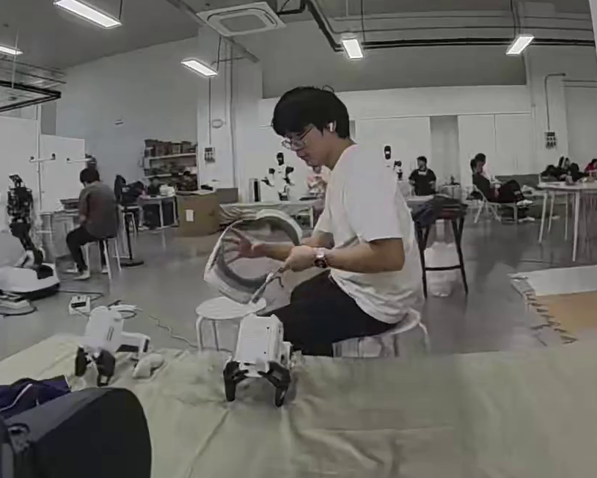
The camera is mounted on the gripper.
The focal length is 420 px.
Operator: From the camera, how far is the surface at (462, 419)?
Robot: 0.749 m.
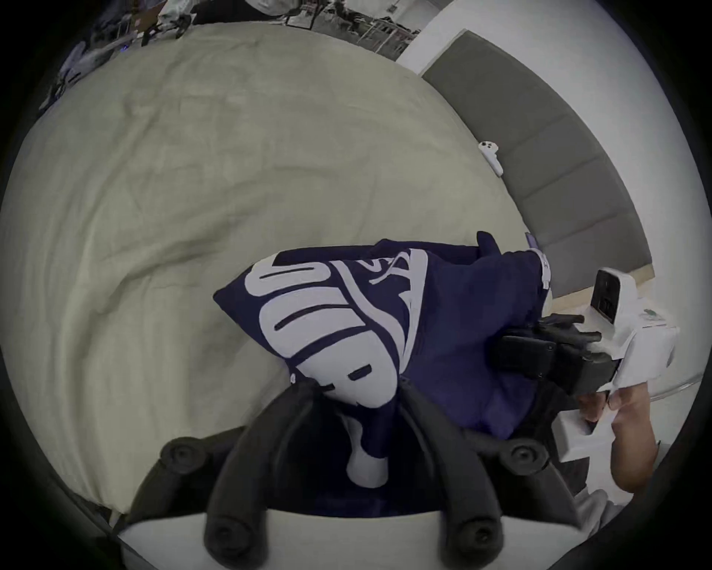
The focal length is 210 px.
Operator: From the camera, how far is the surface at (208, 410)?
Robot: 0.091 m.
